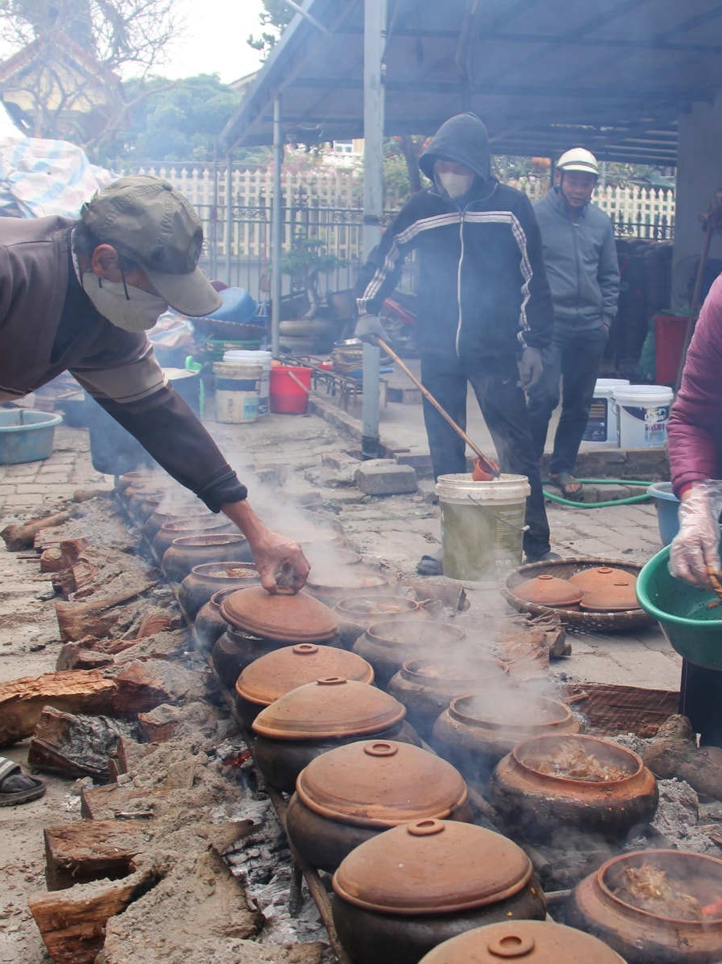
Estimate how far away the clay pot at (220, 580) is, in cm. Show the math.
Edge pixels: (179, 600), (254, 563)
Actual size ≈ 32.4 cm
Apparent size = √((254 − 179)² + (600 − 563)²) = 84 px
Focal length ≈ 1010 px
Distance = focal length × actual size ÷ apparent size = 1010 × 32.4 ÷ 84 = 389.6 cm
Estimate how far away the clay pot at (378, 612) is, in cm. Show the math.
Edge pixels: (340, 639), (424, 607)
Actual size ≈ 32.7 cm
Apparent size = √((424 − 340)² + (639 − 607)²) = 90 px
Distance = focal length × actual size ÷ apparent size = 1010 × 32.7 ÷ 90 = 367.0 cm
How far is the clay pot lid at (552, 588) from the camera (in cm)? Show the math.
Edge pixels: (516, 586), (580, 601)
Actual size ≈ 30.9 cm
Apparent size = √((580 − 516)² + (601 − 586)²) = 66 px
Distance = focal length × actual size ÷ apparent size = 1010 × 30.9 ÷ 66 = 472.9 cm
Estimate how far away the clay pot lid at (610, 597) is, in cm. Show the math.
Edge pixels: (580, 599), (636, 597)
Actual size ≈ 26.1 cm
Apparent size = √((636 − 580)² + (599 − 597)²) = 56 px
Distance = focal length × actual size ÷ apparent size = 1010 × 26.1 ÷ 56 = 470.7 cm
